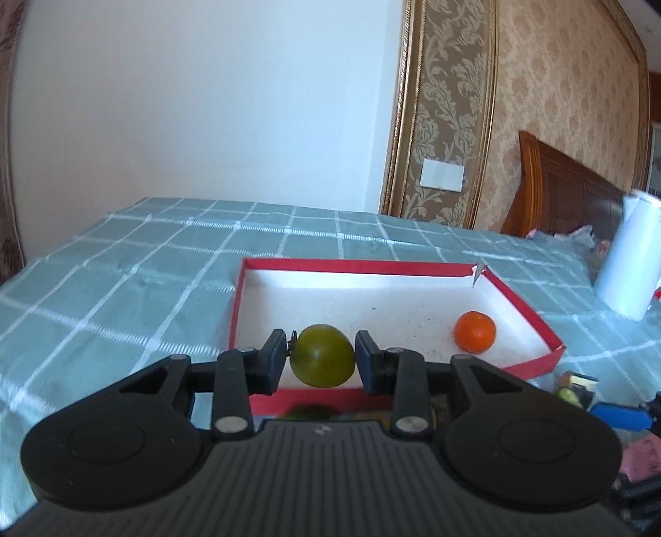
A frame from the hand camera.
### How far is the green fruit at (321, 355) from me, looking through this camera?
14.2 cm

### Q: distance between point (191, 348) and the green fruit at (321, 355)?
15.2 cm

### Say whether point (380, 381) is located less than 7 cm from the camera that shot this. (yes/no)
no

